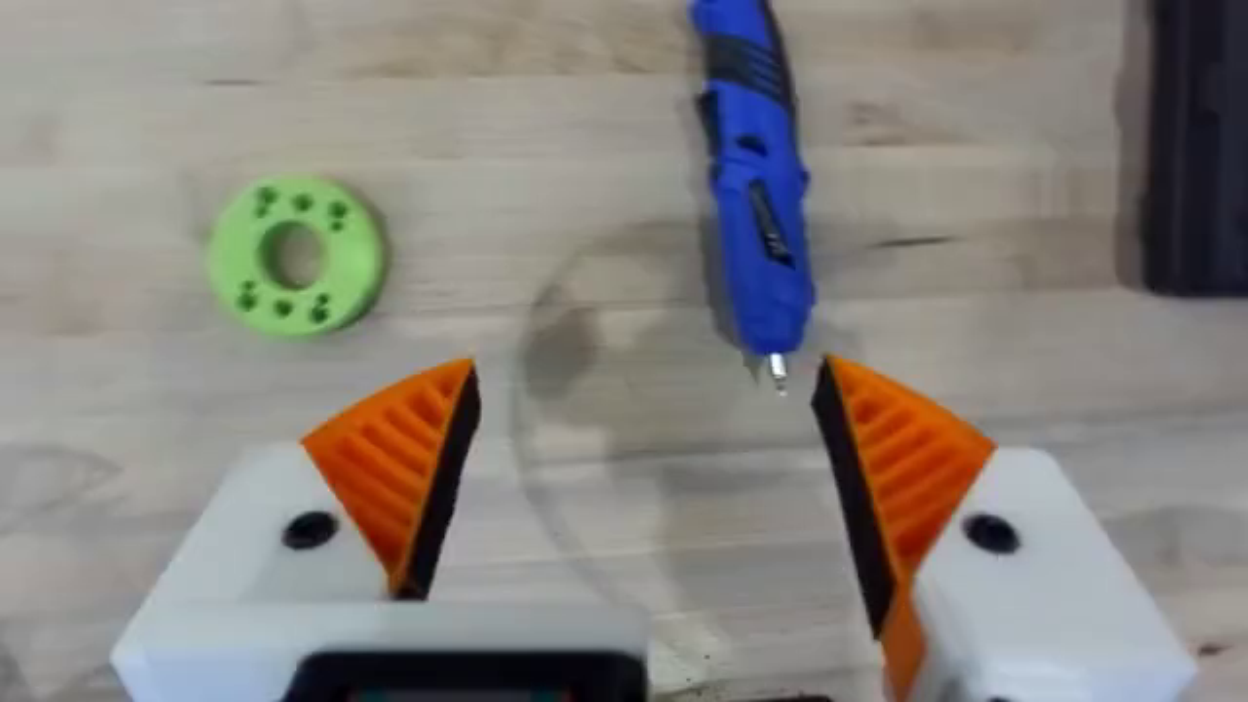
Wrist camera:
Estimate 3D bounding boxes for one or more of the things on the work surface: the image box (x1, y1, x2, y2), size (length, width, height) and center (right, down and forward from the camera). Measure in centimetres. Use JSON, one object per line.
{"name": "green plastic ring", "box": [209, 176, 386, 337], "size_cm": [9.0, 8.3, 2.2], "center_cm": [-17.6, -5.1, 39.3]}

